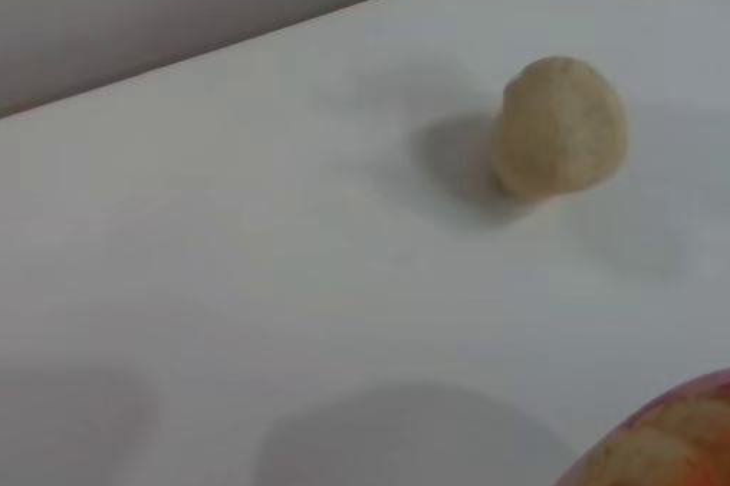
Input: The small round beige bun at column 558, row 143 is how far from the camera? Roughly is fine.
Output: About 37 centimetres from the camera.
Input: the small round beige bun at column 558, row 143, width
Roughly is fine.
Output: That'd be about 5 centimetres.
